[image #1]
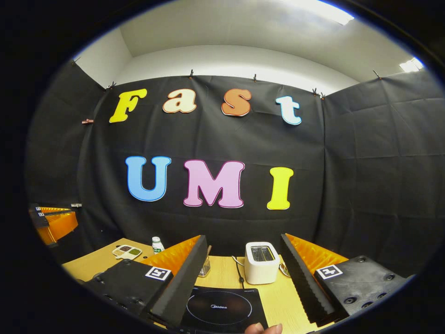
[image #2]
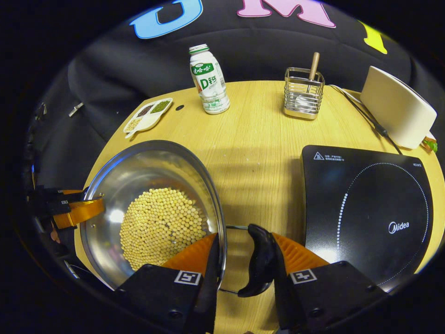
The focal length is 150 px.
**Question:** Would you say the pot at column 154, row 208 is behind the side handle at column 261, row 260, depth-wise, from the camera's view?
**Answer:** Yes.

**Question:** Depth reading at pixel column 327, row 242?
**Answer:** 10.2 cm.

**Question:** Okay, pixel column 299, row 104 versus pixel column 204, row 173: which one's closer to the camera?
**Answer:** Pixel column 204, row 173.

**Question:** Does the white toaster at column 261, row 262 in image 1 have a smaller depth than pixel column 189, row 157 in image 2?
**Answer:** No.

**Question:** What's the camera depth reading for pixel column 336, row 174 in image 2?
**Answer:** 13.9 cm.

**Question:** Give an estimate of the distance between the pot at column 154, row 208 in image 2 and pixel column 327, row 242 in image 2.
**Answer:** 23.4 cm.

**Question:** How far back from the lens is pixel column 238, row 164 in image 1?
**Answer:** 91.6 cm.

